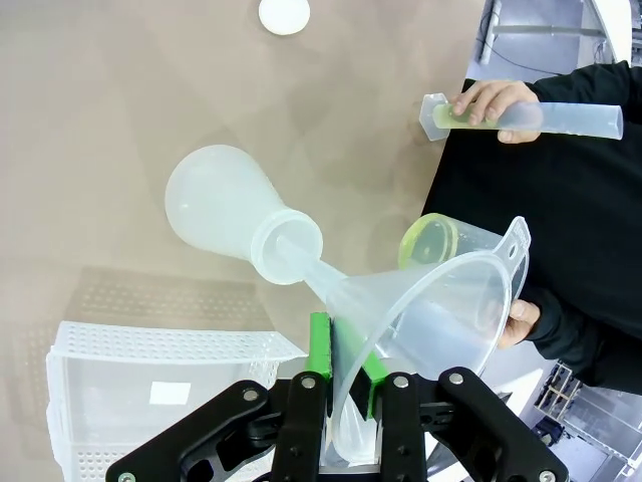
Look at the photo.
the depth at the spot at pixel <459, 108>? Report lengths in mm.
Approximately 392mm.
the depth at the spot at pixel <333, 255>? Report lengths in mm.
Approximately 463mm.
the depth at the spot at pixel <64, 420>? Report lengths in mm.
Approximately 316mm.
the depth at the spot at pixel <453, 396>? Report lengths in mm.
Approximately 96mm.
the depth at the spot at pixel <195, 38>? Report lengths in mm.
Approximately 287mm.
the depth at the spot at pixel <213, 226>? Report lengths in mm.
Approximately 266mm.
